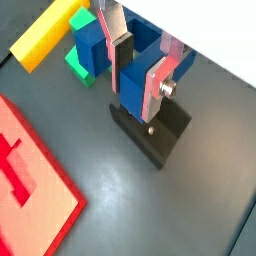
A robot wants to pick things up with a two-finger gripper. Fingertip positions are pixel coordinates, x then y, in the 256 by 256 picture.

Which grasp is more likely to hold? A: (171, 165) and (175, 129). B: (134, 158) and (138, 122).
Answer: B

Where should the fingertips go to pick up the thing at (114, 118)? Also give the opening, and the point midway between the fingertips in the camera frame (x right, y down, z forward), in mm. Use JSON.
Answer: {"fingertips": [[130, 147], [141, 131]], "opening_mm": 30, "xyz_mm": [20, 14, 289]}

